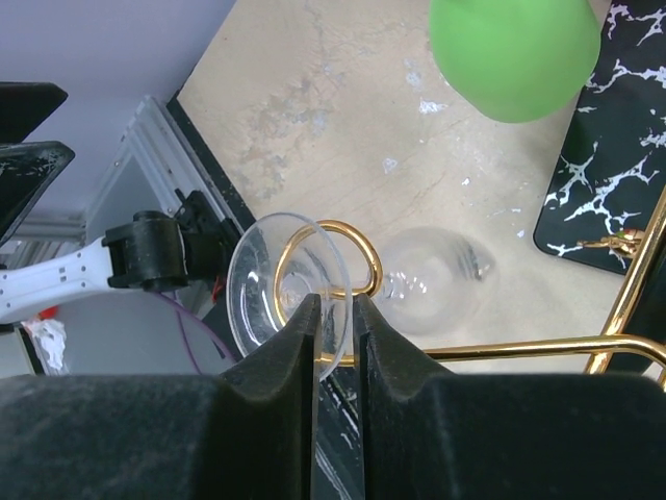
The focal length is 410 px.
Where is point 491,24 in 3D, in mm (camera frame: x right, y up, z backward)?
(69, 106, -185)

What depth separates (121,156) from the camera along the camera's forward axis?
2.258ft

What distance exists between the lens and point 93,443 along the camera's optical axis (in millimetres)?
31

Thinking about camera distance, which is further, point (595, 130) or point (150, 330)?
point (150, 330)

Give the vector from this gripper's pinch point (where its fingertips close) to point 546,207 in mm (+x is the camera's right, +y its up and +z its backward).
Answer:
(176, 56, -194)

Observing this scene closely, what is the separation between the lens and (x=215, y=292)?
560mm

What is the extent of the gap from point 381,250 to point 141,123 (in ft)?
1.546

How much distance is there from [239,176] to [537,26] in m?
0.431

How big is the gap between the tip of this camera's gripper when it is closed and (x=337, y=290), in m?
0.008

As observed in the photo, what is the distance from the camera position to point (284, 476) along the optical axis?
0.068 metres

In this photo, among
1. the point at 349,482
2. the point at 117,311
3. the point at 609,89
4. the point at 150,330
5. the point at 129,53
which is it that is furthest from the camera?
the point at 117,311

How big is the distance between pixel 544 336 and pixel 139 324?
593mm

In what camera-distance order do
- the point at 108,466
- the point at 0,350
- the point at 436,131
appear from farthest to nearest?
the point at 0,350
the point at 436,131
the point at 108,466

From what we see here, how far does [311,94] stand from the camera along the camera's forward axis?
49.0cm

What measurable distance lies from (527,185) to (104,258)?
1.432 ft

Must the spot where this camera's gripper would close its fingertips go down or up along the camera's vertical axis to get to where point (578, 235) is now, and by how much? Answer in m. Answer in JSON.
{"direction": "up", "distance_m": 0.032}

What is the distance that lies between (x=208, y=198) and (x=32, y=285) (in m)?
0.233

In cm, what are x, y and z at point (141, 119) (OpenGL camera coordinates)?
(-32.2, 22.0, -65.4)

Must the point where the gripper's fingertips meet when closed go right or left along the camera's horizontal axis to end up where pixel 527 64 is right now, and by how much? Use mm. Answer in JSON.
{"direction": "right", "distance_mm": 94}

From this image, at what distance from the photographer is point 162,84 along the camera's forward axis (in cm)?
63.1

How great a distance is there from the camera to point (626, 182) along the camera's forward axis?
0.313 m

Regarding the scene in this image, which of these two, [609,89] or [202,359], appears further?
[202,359]

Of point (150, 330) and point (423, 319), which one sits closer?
point (423, 319)

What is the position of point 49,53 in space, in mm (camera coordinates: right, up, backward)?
(-367, 255, -510)

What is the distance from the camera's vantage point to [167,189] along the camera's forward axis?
2.051 feet

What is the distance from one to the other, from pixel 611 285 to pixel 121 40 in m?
0.644

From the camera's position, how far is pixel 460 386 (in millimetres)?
34
